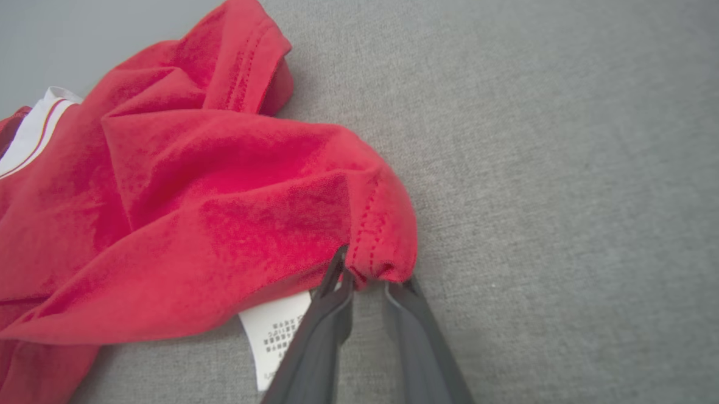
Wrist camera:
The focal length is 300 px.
Tell me how far into the scene the point at (x=243, y=113) sits, measured from the camera.
Around 4.6 inches.
which one is more distant the point at (x=73, y=263) or the point at (x=659, y=121)
The point at (x=73, y=263).
Is the distance from the camera to the point at (x=338, y=144) greater than the distance to the point at (x=76, y=193)? True or false?
False.
The point at (x=223, y=259) is less than 2 inches from camera, true? True or false?
False.
What distance is the point at (x=185, y=319) from the camera at?
Around 3.9 inches.
How far does the point at (x=73, y=263) sit from the point at (x=223, y=259)?
Around 3.1 inches.
